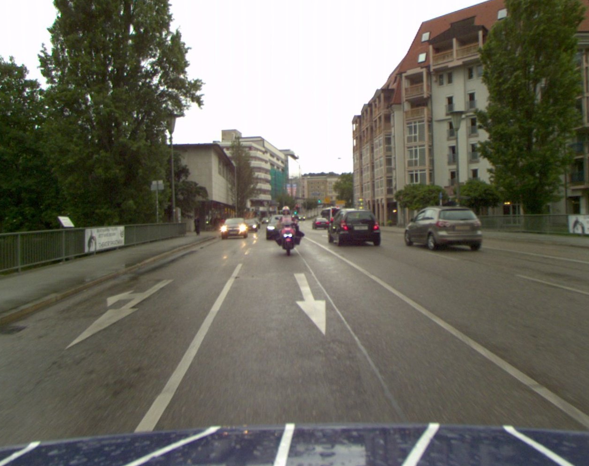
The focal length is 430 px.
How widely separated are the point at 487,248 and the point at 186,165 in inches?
1417

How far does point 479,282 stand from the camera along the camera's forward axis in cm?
892

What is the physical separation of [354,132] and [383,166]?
20391 millimetres

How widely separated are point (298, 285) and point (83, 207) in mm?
24859

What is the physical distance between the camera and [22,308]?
7.38m

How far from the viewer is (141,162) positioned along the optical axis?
31059 mm

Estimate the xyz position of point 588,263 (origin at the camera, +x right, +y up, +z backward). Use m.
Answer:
(7.91, -0.81, -11.60)

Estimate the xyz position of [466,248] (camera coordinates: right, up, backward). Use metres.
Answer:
(5.29, -0.45, -13.24)

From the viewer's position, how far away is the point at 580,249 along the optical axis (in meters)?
15.2

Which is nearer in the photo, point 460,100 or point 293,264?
point 293,264

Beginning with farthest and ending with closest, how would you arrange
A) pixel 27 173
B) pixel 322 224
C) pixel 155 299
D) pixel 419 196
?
pixel 322 224 → pixel 419 196 → pixel 27 173 → pixel 155 299

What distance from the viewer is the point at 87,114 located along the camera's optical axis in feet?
99.6

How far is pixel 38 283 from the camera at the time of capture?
989cm

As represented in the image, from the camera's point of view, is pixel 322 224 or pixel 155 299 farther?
pixel 322 224

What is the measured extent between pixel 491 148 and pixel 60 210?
3216cm

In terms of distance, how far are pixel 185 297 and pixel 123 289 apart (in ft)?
7.34

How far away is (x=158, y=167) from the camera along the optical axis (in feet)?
91.2

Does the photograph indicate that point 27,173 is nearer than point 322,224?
Yes

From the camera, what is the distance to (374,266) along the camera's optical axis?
11.6m

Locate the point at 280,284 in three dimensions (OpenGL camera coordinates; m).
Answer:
(-0.30, -1.08, -9.06)

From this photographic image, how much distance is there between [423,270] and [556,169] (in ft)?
81.1

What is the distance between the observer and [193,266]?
43.7ft

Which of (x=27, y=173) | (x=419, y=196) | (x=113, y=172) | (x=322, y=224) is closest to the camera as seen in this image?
(x=113, y=172)
